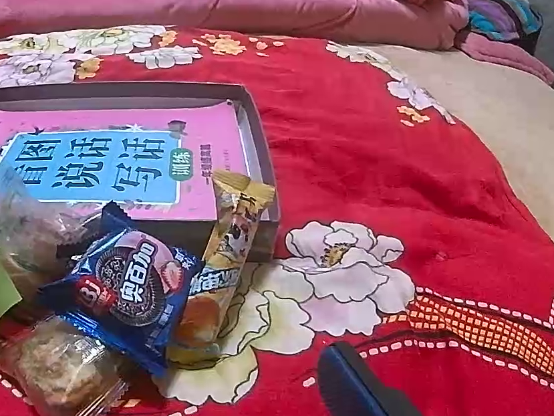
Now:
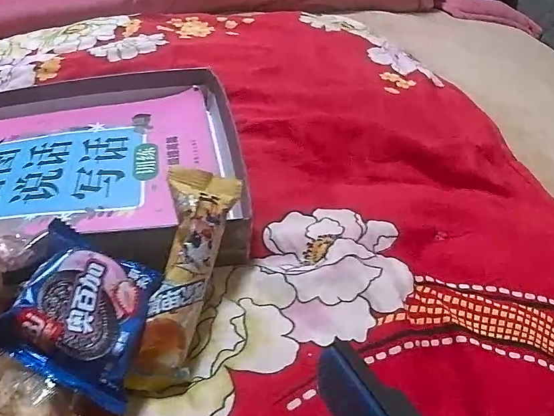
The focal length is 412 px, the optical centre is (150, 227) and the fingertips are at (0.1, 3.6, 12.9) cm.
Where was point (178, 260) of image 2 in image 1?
[219, 248]
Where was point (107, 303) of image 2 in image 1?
[156, 279]
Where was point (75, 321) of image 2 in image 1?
[127, 291]
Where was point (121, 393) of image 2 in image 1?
[162, 359]
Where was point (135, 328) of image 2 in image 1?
[179, 303]
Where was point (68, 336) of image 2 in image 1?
[121, 303]
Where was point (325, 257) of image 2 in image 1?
[340, 261]
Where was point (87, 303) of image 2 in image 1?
[138, 277]
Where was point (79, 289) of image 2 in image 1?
[131, 264]
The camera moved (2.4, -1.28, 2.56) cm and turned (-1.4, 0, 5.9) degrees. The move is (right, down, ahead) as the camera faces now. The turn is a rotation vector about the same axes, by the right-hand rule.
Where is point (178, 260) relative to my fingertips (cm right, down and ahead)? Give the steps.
Match in image 1: (219, 248)
Lens distortion: small
With the camera's turn undone = (219, 248) rotated by (1.4, 0, -5.9) degrees = (220, 231)
Disparity in x = 220 - 178 = 42 px
Pixels from centre = 220 - 150 = 70 px
Depth = (focal length * move right - pixels from centre * move ahead) / disparity = (412 * 2.4 - 70 * 2.56) / 42 = (988.8 - 179.2) / 42 = 809.6 / 42 = 19.3 cm
Right of the camera = (x - centre x) * depth / focal length = (178 - 150) * 19.3 / 412 = 1.3 cm
Down from the camera = (y - centre y) * depth / focal length = (260 - 227) * 19.3 / 412 = 1.5 cm
Offset = (right, down, depth) - fingertips = (1.3, 1.5, 19.3) - (0.1, 3.6, 12.9) = (1.2, -2.1, 6.4) cm
If I closed now, would that point be between the fingertips? no
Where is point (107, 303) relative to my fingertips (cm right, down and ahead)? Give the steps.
Match in image 1: (156, 279)
Lens distortion: small
With the camera's turn undone = (156, 279) rotated by (1.4, 0, -5.9) degrees = (161, 268)
Disparity in x = 161 - 107 = 54 px
Pixels from centre = 161 - 150 = 11 px
Depth = (focal length * move right - pixels from centre * move ahead) / disparity = (412 * 2.4 - 11 * 2.56) / 54 = (988.8 - 28.16) / 54 = 960.64 / 54 = 17.8 cm
Right of the camera = (x - centre x) * depth / focal length = (107 - 150) * 17.8 / 412 = -1.9 cm
Down from the camera = (y - centre y) * depth / focal length = (303 - 227) * 17.8 / 412 = 3.3 cm
Offset = (right, down, depth) - fingertips = (-1.9, 3.3, 17.8) - (0.1, 3.6, 12.9) = (-2.0, -0.3, 4.9) cm
If I closed now, would that point be between the fingertips? no
